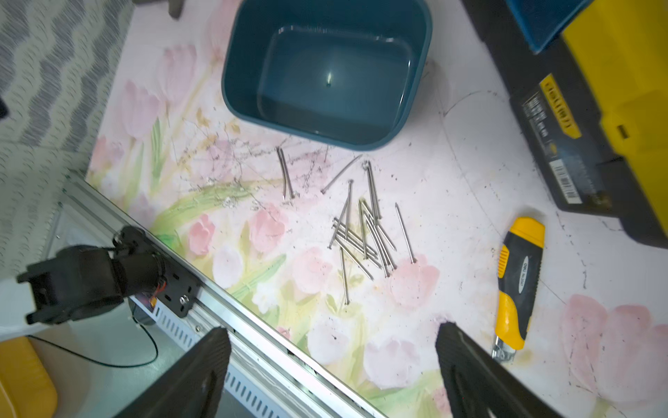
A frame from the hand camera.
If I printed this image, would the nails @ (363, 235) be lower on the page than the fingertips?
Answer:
no
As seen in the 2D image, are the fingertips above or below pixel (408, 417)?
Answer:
above
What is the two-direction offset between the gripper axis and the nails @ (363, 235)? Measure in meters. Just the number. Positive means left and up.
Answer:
[-0.04, -0.09]
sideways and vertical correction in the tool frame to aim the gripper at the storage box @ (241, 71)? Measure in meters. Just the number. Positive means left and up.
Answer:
[0.13, 0.10]
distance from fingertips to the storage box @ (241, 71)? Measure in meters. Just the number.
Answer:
0.34
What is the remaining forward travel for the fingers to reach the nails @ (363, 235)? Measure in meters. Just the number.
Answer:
0.20
